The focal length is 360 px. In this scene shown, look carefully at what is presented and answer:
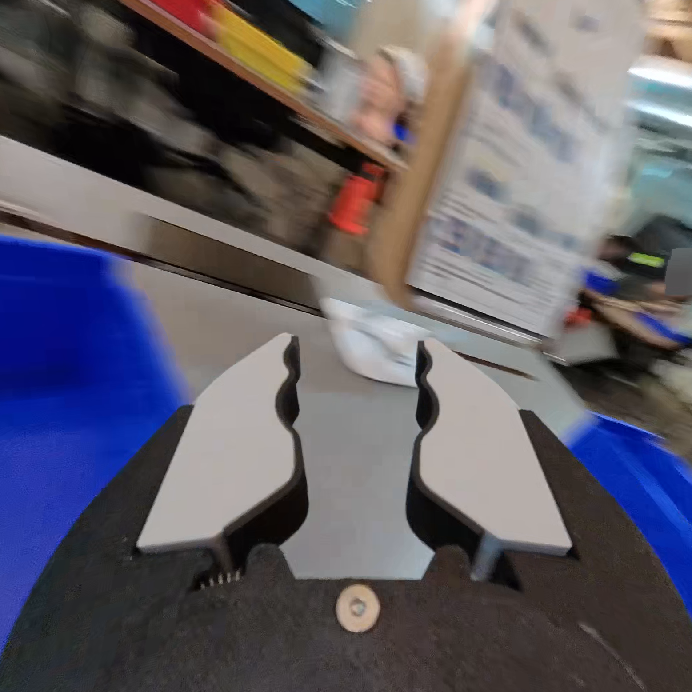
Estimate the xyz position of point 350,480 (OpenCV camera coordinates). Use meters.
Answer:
(0.006, 0.133, 0.342)

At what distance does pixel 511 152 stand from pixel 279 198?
273.7 cm

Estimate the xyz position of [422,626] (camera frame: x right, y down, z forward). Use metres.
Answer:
(0.010, 0.038, 0.046)

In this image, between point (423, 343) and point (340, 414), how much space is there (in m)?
0.30

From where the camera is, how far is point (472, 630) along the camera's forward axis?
0.04 metres

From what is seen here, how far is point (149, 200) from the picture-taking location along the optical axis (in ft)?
1.74

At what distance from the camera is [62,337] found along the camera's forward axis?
27.2 cm

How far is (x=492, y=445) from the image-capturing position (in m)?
0.08

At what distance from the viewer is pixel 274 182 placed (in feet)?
10.10

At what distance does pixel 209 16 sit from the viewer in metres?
1.33

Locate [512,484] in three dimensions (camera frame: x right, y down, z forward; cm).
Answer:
(3.4, 2.8, 6.9)

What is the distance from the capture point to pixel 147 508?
0.222 feet

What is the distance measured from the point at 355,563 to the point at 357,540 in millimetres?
19

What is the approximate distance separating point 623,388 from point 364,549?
16.544 feet

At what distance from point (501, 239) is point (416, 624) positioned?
0.44 metres

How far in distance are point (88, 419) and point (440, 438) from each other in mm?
279

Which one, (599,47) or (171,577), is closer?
(171,577)

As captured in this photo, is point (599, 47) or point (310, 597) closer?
point (310, 597)

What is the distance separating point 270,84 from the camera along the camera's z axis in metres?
1.39

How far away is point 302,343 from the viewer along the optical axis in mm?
465
